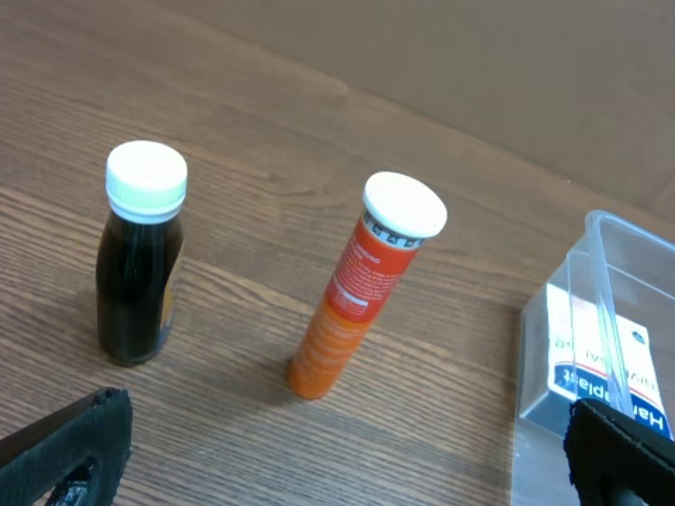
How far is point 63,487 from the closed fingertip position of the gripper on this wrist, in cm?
5.3

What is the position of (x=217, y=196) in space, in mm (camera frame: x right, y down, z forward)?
(-91, -43, 349)

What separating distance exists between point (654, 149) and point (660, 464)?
24.79 inches

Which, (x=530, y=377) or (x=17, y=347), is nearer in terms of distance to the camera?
(x=17, y=347)

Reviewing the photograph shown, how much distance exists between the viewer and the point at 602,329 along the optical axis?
0.785 feet

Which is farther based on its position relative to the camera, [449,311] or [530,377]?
[449,311]

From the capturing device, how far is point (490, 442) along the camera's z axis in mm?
273

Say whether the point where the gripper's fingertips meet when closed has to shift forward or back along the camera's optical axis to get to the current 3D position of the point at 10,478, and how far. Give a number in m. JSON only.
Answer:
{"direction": "back", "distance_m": 0.031}

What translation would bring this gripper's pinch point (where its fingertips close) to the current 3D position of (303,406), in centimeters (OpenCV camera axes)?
(-2.0, 5.1, 15.6)

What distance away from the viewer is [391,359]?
0.29 metres

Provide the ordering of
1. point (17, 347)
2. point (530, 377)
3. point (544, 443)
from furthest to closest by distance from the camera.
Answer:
1. point (530, 377)
2. point (544, 443)
3. point (17, 347)

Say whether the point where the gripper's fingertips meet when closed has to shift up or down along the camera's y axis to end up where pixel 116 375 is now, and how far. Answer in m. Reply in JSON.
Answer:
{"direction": "down", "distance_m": 0.028}

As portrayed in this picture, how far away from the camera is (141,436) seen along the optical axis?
214mm

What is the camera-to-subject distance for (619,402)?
7.81 inches

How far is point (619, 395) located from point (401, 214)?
0.14 m

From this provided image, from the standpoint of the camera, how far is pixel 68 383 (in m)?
0.22

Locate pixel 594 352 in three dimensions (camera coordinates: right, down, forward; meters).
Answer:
(0.167, 0.064, 0.291)

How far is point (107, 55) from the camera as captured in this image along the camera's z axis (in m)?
0.44

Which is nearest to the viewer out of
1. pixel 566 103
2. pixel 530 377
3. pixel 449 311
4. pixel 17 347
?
pixel 17 347

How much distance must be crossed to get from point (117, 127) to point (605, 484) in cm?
39.2

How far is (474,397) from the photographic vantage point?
29.3 centimetres

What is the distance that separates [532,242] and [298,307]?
27.4 cm

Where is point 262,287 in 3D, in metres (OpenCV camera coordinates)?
(-0.049, 0.023, 0.301)

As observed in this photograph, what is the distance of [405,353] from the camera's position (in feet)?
0.99

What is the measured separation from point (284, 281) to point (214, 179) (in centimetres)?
11.1

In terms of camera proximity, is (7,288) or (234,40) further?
(234,40)
